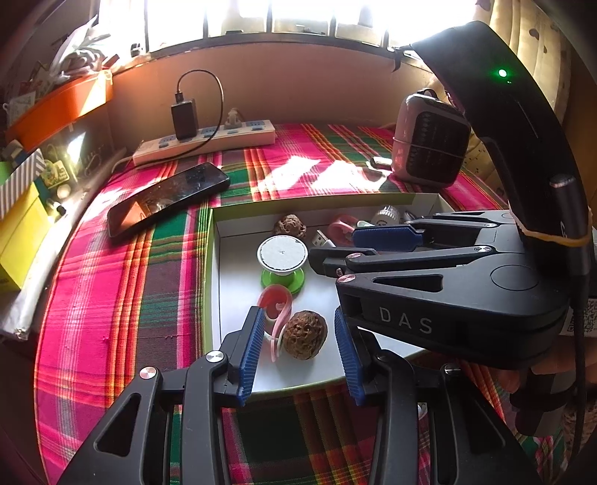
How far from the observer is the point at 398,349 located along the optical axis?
0.142 metres

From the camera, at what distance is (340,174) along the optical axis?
29.3cm

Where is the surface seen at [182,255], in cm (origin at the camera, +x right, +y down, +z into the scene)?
(-10.5, 0.1, 19.0)

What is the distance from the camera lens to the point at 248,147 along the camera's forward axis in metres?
0.345

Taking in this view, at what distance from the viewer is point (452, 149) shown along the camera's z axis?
0.244 meters

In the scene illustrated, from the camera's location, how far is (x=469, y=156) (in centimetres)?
54.9

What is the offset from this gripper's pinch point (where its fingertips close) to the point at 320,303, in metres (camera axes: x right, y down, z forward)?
(0.016, 0.002, 0.034)

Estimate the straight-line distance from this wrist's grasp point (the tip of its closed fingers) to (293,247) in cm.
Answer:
4.7

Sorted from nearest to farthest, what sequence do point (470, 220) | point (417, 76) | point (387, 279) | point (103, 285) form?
point (387, 279) < point (470, 220) < point (103, 285) < point (417, 76)

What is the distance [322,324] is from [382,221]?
121 millimetres

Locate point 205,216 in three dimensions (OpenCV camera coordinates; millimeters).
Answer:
(-97, -39, 224)

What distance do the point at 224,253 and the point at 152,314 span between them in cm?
8.1

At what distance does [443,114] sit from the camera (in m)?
0.214

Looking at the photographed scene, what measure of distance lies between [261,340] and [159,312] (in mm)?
100

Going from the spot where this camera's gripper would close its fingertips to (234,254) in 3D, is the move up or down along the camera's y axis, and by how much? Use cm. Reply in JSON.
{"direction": "up", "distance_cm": 3.4}

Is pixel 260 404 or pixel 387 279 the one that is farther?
pixel 260 404

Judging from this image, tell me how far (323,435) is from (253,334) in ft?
0.268

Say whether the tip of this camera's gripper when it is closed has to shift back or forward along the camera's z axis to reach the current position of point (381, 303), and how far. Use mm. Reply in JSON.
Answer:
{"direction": "back", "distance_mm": 61}

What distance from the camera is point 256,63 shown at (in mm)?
358

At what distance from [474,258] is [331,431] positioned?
4.80 inches

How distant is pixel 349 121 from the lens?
489 mm

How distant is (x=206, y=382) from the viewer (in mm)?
63

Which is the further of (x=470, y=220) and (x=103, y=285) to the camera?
(x=103, y=285)

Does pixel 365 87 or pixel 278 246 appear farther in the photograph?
pixel 365 87

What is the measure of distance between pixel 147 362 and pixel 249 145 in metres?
0.339

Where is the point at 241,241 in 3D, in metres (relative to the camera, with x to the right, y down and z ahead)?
(-0.051, -0.011, 0.201)

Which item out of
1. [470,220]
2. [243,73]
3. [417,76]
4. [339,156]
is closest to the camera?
[470,220]
